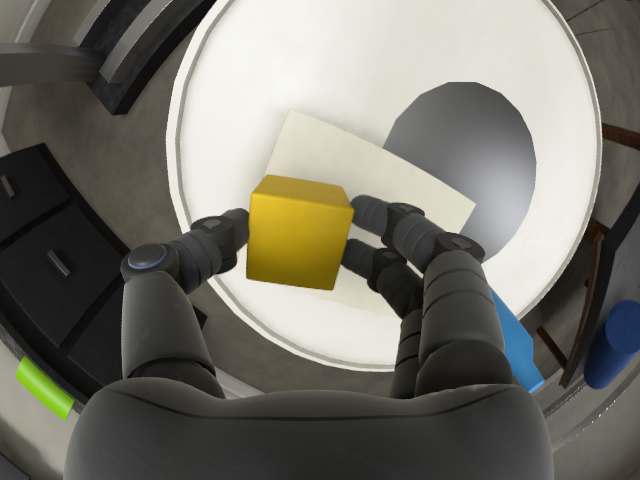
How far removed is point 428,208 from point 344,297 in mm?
203

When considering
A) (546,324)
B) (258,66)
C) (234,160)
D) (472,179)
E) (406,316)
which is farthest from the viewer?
(546,324)

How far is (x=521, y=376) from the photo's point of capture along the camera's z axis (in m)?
0.230

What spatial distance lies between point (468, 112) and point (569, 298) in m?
3.036

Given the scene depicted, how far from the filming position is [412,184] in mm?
325

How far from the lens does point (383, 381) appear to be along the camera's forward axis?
1888mm

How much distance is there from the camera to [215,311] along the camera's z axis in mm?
1415

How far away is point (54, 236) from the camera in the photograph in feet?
2.326

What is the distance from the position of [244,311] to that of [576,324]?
437.3 centimetres

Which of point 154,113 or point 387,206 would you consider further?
point 154,113

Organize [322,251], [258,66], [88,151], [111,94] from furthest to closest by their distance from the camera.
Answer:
[88,151] > [111,94] > [258,66] > [322,251]

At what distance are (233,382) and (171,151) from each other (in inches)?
80.07

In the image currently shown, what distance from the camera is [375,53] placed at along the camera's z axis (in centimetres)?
26.3

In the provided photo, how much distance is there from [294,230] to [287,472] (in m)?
0.128

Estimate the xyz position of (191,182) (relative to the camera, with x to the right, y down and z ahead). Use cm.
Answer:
(-20.1, -9.0, 33.9)

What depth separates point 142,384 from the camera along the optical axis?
0.032 metres

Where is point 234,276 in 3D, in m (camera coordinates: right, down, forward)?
(-0.155, 0.066, 0.422)

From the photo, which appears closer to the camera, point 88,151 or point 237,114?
point 237,114

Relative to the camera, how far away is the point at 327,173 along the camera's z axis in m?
0.315

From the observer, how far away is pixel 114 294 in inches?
35.91

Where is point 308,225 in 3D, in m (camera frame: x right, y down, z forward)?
(-0.007, -0.008, 0.140)

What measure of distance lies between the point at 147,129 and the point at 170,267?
1247 millimetres
